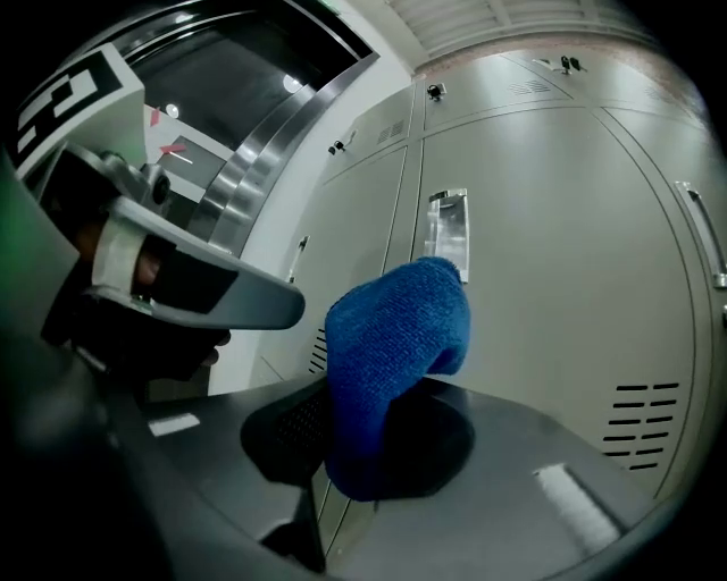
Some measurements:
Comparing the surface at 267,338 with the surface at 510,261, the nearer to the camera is the surface at 510,261.
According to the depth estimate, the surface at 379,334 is seven centimetres from the camera.
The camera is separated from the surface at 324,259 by twenty-eight centimetres.
